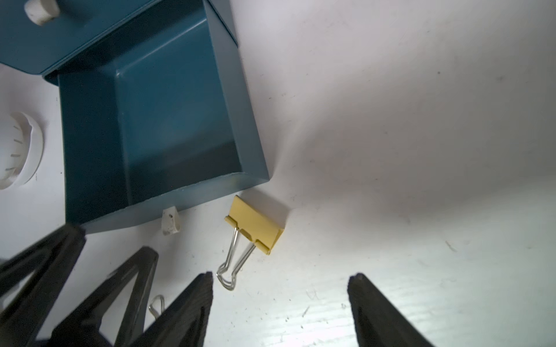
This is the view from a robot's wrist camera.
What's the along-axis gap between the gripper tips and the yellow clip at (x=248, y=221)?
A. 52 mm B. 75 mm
B
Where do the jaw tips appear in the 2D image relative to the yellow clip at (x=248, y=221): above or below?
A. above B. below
B
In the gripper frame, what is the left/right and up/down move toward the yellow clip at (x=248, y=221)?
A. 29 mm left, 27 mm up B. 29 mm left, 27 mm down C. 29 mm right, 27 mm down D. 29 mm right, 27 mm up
B
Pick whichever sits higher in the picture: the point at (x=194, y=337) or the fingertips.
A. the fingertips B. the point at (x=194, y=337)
A
